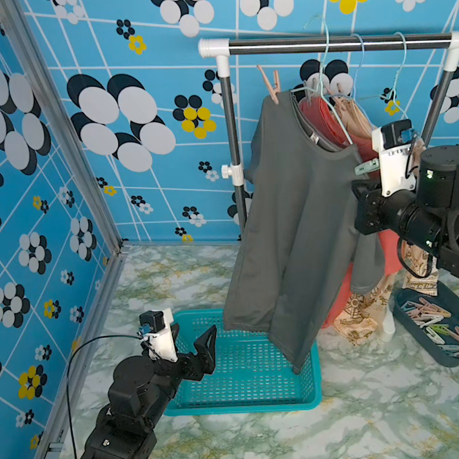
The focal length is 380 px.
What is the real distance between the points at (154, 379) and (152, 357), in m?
0.13
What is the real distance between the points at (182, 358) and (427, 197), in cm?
44.7
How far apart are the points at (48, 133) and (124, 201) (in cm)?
28.1
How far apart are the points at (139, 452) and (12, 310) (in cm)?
47.9
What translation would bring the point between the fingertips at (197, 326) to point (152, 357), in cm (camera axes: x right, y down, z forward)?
-6.6, 4.4, -7.1
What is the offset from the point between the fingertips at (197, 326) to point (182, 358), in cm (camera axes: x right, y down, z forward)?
-0.5, 4.0, -10.1
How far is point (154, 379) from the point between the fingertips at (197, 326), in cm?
20.4
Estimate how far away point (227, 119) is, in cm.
74.1
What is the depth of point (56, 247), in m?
0.98
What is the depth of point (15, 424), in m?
0.81
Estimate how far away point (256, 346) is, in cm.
99.4
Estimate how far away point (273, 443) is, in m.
0.84
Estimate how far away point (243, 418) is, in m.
0.88
